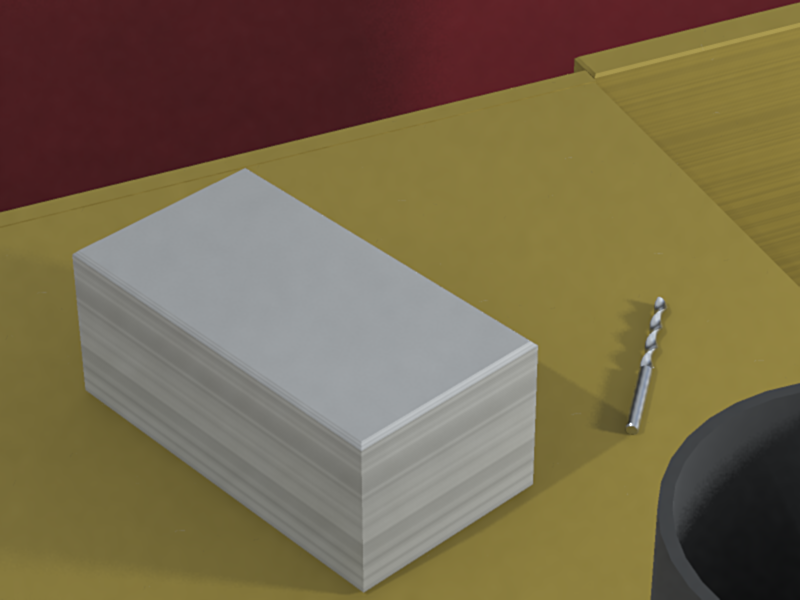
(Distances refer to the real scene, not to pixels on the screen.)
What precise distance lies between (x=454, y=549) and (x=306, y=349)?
0.212ft

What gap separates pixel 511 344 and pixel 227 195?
10.1 centimetres

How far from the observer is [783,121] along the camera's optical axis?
88.1cm

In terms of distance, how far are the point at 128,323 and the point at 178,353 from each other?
21 mm

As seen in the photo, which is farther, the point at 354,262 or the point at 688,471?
the point at 354,262

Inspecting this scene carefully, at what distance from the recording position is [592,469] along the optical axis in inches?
26.33

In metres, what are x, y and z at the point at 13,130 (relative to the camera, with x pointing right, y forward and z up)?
(-0.200, 1.303, 0.088)

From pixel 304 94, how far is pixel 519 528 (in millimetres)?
755

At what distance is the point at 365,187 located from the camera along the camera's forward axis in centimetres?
77.9

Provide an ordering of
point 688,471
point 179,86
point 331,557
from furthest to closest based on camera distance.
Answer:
point 179,86 → point 331,557 → point 688,471

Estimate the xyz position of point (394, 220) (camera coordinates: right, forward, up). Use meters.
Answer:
(-0.002, 0.764, 0.024)

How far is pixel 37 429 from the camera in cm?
68.3

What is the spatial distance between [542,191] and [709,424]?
0.845 feet

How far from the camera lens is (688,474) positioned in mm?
522

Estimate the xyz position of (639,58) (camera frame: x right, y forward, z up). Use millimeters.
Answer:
(80, 841, 81)

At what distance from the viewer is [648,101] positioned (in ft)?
2.785

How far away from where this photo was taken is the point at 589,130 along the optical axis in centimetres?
80.5

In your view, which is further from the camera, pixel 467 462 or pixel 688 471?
pixel 467 462

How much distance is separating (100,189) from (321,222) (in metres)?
0.124

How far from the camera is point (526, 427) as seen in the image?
0.648 m

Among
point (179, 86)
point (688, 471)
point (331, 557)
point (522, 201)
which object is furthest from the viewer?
point (179, 86)

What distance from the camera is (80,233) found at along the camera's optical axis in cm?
75.9

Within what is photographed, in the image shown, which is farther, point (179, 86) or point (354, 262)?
point (179, 86)
